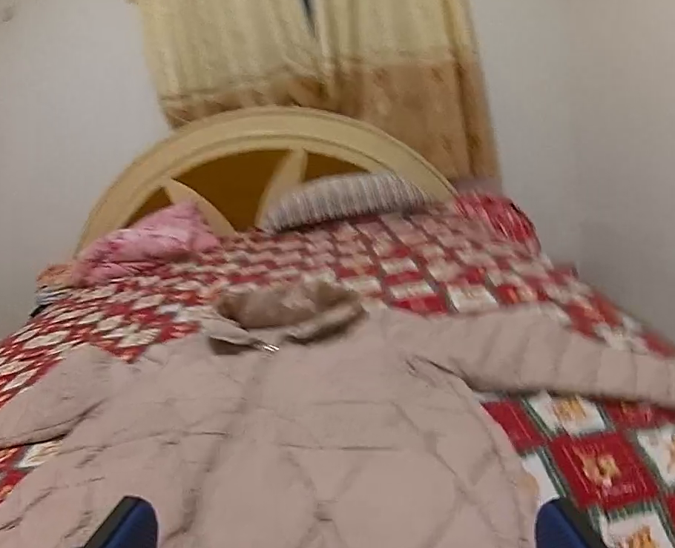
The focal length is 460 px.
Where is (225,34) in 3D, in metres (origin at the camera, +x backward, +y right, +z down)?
(-1.794, -0.491, -1.099)

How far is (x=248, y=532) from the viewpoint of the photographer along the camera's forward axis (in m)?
0.26

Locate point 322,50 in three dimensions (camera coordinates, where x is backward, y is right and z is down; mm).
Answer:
(-1759, -66, -957)

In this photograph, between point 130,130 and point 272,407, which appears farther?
point 130,130

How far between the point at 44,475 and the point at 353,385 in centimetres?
34.4

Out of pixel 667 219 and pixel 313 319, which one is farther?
pixel 667 219

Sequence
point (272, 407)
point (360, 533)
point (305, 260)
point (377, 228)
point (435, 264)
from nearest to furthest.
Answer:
point (360, 533)
point (272, 407)
point (435, 264)
point (305, 260)
point (377, 228)

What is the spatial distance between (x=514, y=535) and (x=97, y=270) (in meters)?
1.67

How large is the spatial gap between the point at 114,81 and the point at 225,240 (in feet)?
3.35

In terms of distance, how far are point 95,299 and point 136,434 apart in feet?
3.36

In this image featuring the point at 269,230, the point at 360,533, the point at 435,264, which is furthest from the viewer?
the point at 269,230

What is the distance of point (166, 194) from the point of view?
6.330 feet

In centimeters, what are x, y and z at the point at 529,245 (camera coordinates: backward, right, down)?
(-161.9, 72.1, -13.1)

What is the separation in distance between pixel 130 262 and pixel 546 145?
1818 mm

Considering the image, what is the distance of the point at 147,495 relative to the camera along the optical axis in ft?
1.01

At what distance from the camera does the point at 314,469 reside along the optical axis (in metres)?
0.32

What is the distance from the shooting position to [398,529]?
0.802 feet

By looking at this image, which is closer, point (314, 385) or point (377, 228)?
point (314, 385)

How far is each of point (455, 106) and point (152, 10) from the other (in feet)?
4.70

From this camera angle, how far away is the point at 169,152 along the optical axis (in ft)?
6.18

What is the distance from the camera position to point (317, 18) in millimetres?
1716

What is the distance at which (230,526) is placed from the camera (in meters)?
0.27

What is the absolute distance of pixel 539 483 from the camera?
0.30m
